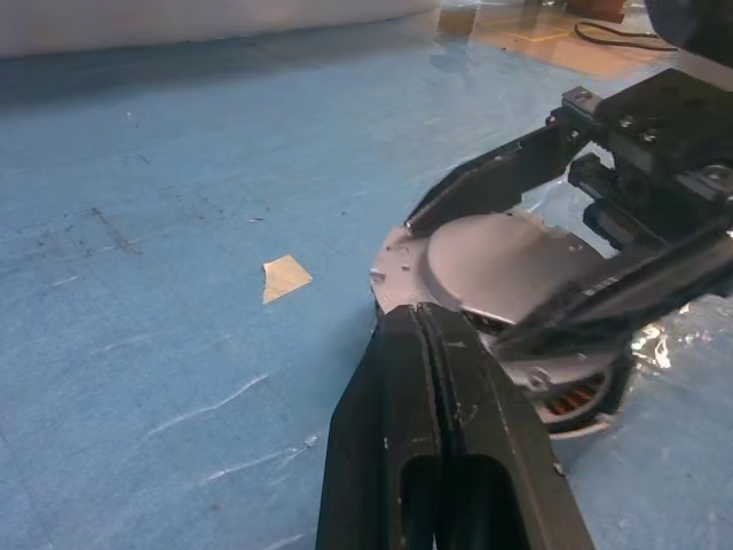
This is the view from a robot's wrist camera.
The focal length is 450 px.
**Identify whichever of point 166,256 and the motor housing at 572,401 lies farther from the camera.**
Point 166,256

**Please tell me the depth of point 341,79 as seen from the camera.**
47 centimeters

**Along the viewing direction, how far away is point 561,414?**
13 centimeters

